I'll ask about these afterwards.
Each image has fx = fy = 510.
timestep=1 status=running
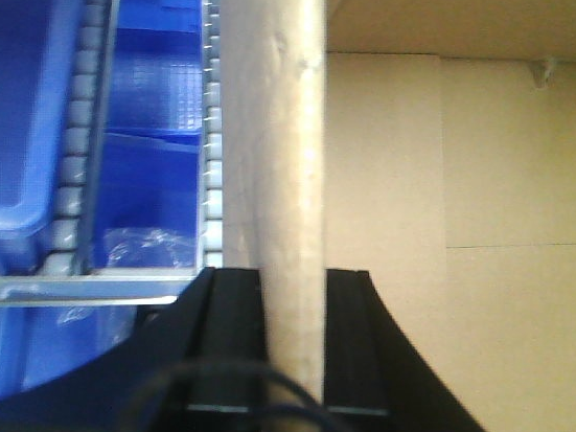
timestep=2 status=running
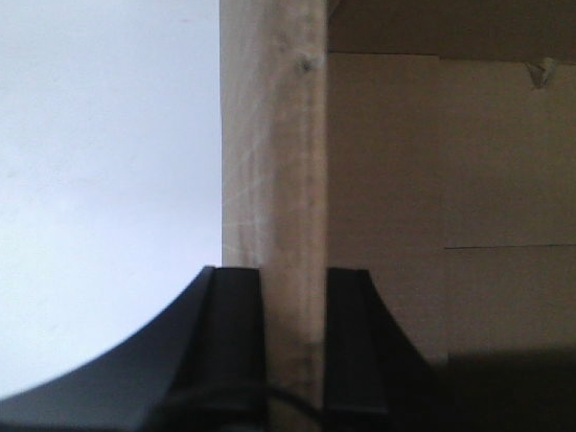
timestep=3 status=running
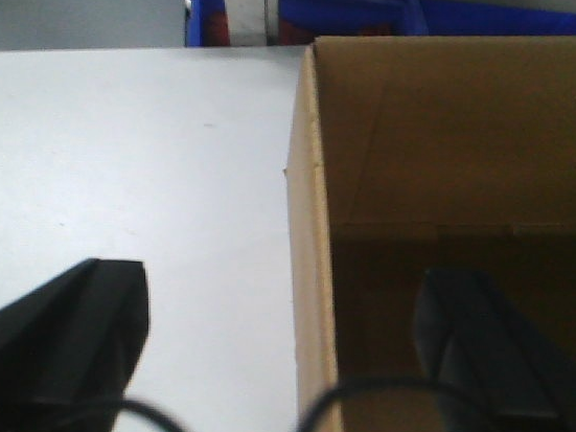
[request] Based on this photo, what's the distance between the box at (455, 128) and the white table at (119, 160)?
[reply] around 13.7 inches
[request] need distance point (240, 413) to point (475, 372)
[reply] around 15.7 inches
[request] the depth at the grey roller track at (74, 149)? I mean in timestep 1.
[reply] around 19.7 inches
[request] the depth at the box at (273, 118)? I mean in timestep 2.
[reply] around 3.4 inches
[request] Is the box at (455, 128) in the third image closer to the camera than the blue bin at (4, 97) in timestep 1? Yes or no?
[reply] yes
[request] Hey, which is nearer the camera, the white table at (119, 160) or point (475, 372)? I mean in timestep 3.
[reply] point (475, 372)
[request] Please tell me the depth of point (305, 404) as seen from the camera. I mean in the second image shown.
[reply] around 3.0 inches
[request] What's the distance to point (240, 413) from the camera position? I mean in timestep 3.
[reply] around 17.6 inches
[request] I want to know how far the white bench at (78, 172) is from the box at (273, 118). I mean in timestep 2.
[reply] around 16.9 inches
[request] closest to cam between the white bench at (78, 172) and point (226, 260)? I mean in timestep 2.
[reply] point (226, 260)
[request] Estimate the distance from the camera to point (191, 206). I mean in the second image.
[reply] around 18.2 inches
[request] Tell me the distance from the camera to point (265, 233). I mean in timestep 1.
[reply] around 4.0 inches
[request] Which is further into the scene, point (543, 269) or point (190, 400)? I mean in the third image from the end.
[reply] point (543, 269)
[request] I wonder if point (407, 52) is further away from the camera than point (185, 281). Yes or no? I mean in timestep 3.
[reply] no
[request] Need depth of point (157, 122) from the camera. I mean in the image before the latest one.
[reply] around 19.4 inches
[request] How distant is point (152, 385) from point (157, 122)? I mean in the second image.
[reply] around 17.9 inches
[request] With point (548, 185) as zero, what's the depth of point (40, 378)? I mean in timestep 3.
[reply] around -15.4 inches
